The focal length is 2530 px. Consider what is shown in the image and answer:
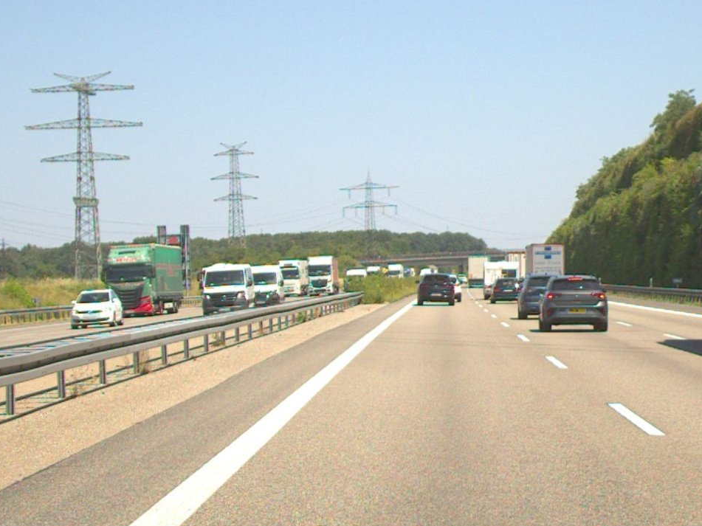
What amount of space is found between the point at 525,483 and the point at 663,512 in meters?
2.38

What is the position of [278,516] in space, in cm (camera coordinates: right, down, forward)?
(-45, 159, 1597)

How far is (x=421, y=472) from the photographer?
64.5 ft

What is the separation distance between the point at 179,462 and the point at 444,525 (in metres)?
5.41

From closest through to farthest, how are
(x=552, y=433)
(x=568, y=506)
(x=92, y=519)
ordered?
(x=92, y=519)
(x=568, y=506)
(x=552, y=433)

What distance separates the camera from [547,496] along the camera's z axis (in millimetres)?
17562

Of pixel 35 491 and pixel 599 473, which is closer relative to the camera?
pixel 35 491

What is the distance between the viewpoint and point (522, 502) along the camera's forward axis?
55.8ft

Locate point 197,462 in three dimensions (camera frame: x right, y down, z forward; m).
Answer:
(-1.24, 1.61, 20.51)

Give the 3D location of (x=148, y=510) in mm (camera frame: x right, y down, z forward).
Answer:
(-1308, 1589, 16411)

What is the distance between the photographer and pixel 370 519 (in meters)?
15.8

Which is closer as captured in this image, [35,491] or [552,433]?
[35,491]

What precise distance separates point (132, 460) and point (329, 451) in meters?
2.13

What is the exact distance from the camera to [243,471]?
64.3 ft

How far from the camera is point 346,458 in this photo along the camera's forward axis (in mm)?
20820

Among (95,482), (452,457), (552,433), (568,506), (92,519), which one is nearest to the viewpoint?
(92,519)

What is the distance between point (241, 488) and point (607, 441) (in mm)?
6103

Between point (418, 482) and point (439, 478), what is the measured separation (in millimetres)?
422

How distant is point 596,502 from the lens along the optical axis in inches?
676

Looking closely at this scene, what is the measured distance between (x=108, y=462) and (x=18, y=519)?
462 centimetres

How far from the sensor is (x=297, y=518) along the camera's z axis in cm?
1590

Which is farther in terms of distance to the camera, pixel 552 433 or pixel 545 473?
pixel 552 433

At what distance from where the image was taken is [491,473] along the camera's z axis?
64.1 feet
